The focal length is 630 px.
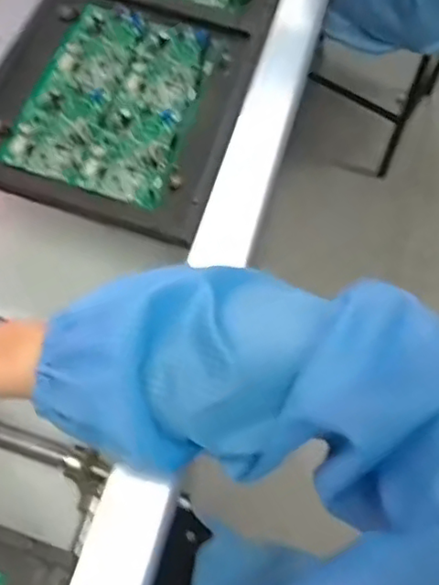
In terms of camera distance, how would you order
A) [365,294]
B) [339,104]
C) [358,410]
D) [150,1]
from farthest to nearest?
[339,104] → [150,1] → [365,294] → [358,410]

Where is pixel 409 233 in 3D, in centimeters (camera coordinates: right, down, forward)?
(43.8, -14.0, 149.2)

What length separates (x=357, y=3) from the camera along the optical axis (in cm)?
113.5

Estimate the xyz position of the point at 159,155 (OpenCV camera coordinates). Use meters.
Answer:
(-0.054, -0.123, 0.552)

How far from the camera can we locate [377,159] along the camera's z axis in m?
1.476

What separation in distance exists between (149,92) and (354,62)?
1.228 m

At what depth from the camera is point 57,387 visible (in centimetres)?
39.3

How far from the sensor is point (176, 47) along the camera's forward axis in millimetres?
621

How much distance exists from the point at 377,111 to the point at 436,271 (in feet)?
1.281

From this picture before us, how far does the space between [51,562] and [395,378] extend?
24.5cm

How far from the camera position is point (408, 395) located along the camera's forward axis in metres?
0.355

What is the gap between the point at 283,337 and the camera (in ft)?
1.363

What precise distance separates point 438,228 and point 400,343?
3.786 feet

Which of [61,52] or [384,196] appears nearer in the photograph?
[61,52]

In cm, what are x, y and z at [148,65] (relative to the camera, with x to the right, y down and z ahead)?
(-7.0, -22.5, 60.3)

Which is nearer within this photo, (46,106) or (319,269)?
(46,106)

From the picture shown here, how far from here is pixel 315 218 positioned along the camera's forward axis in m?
1.527

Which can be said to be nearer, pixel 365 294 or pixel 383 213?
pixel 365 294

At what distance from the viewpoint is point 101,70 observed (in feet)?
1.952

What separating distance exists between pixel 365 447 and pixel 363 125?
122.8 cm

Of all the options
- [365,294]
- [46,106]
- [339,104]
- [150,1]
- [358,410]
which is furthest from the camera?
[339,104]

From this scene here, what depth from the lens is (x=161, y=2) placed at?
640 millimetres
